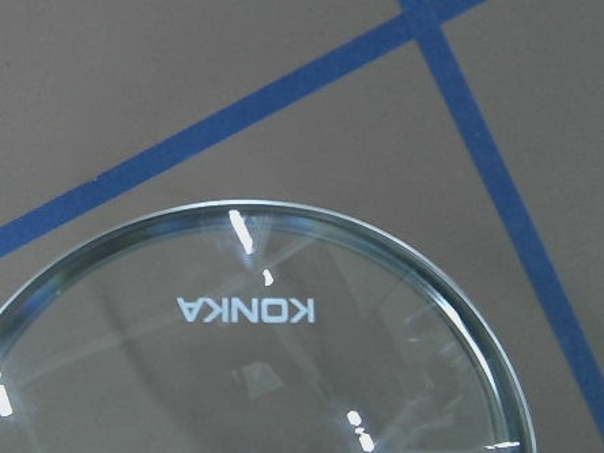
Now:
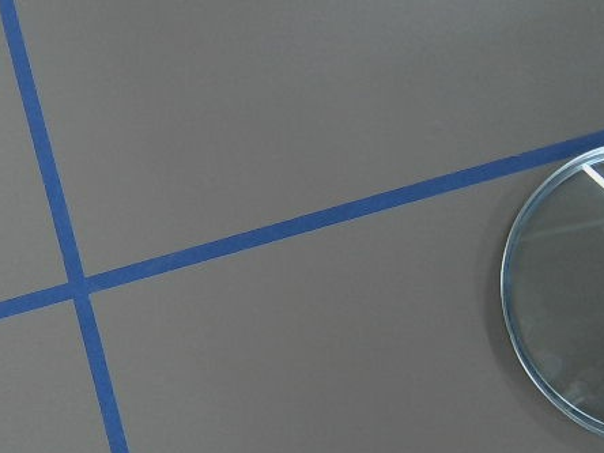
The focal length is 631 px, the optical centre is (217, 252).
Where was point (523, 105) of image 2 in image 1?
[91, 92]
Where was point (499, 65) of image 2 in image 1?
[42, 31]
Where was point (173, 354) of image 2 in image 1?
out of view
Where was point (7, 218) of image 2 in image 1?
out of view
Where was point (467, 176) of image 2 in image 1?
[29, 223]
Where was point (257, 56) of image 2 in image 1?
out of view
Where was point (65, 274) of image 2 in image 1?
out of view
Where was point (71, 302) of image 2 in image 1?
out of view
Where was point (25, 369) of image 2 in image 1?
out of view
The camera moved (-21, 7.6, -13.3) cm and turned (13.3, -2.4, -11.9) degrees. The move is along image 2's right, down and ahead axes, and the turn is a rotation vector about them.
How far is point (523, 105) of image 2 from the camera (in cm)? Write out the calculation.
In image 1: (91, 92)
Lens distortion: small
Corrected for the turn = (91, 92) rotated by (-13.3, 2.4, 11.9) degrees = (141, 223)
Disparity in x = 141 - 523 = -382 px
Pixels from centre = 141 - 217 = -76 px
Depth = (focal length * move right - pixels from centre * move ahead) / disparity = (631 * (-21) - (-76) * (-13.3)) / (-382) = (-13251 - 1010.8) / (-382) = -14261.8 / (-382) = 37.3 cm
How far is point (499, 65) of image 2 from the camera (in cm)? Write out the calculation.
In image 1: (42, 31)
Lens distortion: small
Corrected for the turn = (42, 31) rotated by (-13.3, 2.4, 11.9) degrees = (110, 160)
Disparity in x = 110 - 499 = -389 px
Pixels from centre = 110 - 217 = -107 px
Depth = (focal length * move right - pixels from centre * move ahead) / disparity = (631 * (-21) - (-107) * (-13.3)) / (-389) = (-13251 - 1423.1) / (-389) = -14674.1 / (-389) = 37.7 cm
